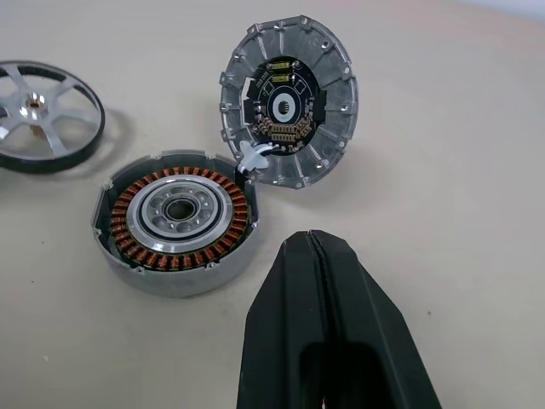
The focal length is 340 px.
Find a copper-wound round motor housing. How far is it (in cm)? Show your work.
Pixel: (176, 216)
Endpoints: (98, 243), (257, 203)
Span in pixels = sqrt((257 - 98)**2 + (243 - 203)**2) = 164 px
True span ~ 8.8 cm
Distance = focal length * true span / span in pixels = 340 * 8.8 / 164 = 18.2 cm
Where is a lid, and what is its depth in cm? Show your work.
Pixel: (288, 104)
Endpoints: (288, 18), (288, 187)
Span in pixels = 187 - 18 = 169 px
True span ~ 8.8 cm
Distance = focal length * true span / span in pixels = 340 * 8.8 / 169 = 17.7 cm
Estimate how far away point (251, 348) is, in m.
0.061
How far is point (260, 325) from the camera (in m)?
0.064
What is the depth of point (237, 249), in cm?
17.3
